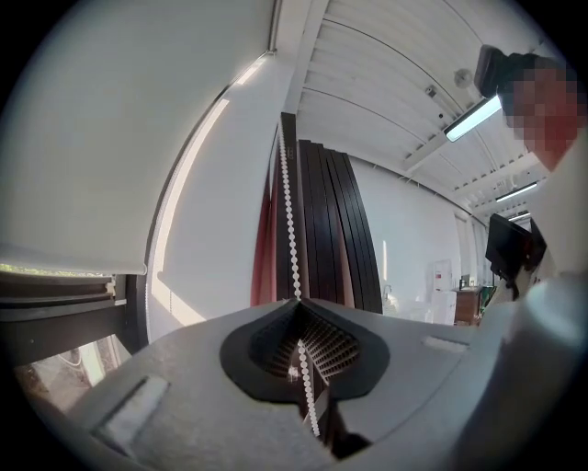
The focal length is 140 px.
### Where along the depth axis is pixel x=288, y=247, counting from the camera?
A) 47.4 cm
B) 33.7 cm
B

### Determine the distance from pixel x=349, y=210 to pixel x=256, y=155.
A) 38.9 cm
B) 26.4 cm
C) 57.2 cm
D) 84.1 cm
A

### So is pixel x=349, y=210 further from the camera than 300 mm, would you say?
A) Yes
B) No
A

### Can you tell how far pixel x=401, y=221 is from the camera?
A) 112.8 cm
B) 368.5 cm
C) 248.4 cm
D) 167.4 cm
D

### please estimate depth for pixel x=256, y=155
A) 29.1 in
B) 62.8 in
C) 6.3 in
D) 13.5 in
D

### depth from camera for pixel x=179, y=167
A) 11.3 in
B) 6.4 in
A

